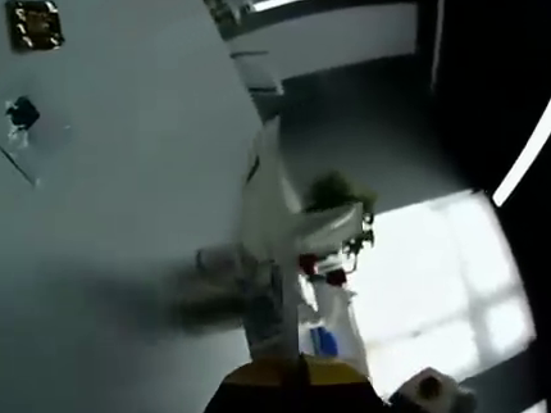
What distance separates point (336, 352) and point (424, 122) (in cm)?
290.4

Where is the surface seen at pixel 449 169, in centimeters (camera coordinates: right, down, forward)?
(184.7, -44.9, 247.7)

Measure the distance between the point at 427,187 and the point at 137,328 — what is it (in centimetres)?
283.2

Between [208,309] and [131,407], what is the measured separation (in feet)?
0.393

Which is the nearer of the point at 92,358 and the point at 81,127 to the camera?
the point at 92,358

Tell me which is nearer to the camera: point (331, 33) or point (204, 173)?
point (204, 173)

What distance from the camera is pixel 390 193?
253.2 cm

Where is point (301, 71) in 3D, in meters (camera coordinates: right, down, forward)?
(0.268, -1.485, 2.700)

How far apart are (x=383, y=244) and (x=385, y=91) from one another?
6.501 ft

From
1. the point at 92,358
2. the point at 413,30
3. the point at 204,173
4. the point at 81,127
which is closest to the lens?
the point at 92,358

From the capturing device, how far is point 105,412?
0.108 metres

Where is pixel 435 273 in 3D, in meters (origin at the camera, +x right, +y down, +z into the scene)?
(1.455, 0.577, 2.114)

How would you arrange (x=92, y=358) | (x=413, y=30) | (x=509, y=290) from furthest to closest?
(x=413, y=30), (x=509, y=290), (x=92, y=358)

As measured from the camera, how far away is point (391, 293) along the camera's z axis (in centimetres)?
215.6

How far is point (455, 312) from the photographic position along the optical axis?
1.904 m

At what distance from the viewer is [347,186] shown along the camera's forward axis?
1.068m

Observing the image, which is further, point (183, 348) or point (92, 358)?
point (183, 348)

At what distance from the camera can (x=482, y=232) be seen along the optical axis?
2.124 metres

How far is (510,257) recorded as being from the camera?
1925 mm

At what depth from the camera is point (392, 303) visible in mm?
2114

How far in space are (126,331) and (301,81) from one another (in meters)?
3.617

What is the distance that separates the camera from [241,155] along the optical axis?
27.12 inches

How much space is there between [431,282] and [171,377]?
2.477 metres
